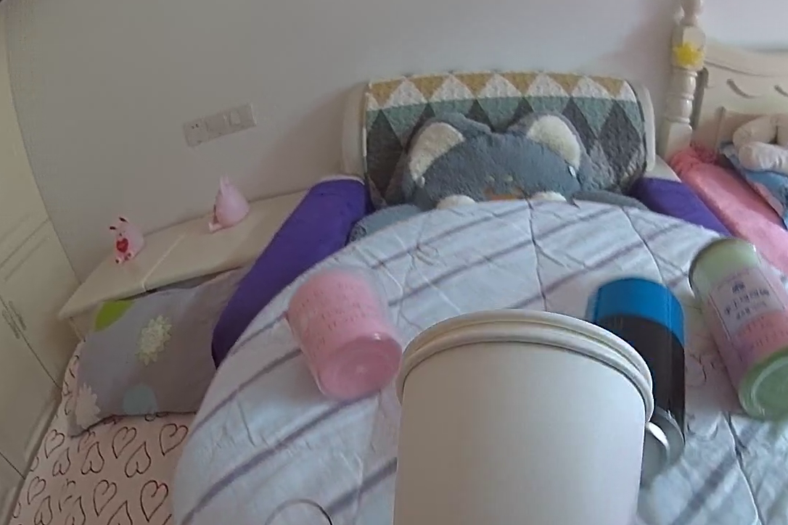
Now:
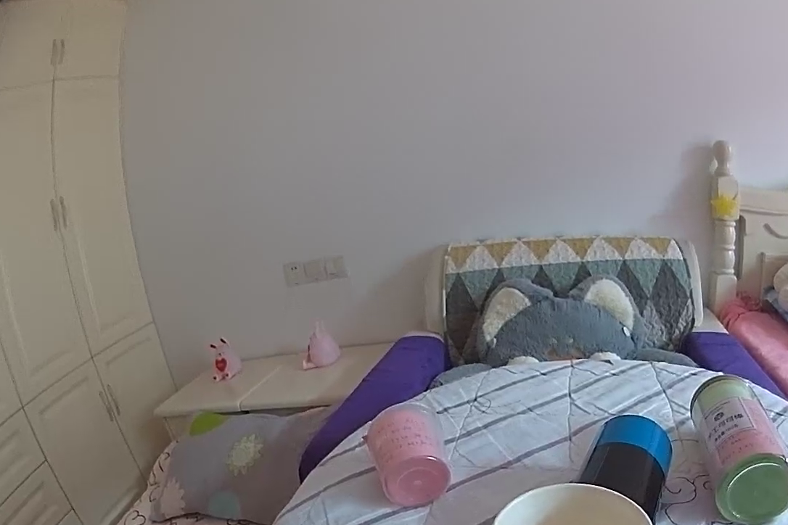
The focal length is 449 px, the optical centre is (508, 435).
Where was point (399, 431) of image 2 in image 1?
[331, 303]
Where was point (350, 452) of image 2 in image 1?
[267, 330]
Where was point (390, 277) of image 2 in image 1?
[303, 121]
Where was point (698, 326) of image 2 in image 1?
[649, 171]
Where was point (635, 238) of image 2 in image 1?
[584, 77]
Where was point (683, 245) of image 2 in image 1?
[637, 88]
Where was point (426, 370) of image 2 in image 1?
[345, 216]
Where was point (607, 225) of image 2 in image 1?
[552, 60]
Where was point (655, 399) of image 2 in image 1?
[636, 251]
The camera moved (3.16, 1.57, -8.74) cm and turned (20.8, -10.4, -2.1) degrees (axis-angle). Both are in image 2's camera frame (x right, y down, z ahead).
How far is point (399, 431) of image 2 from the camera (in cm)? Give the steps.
Match in image 1: (331, 303)
Lens distortion: too large to triangulate
Depth by eye ≈ 35.3 cm
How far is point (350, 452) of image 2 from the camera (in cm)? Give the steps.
Match in image 1: (267, 330)
Lens distortion: too large to triangulate
Depth by eye ≈ 44.0 cm
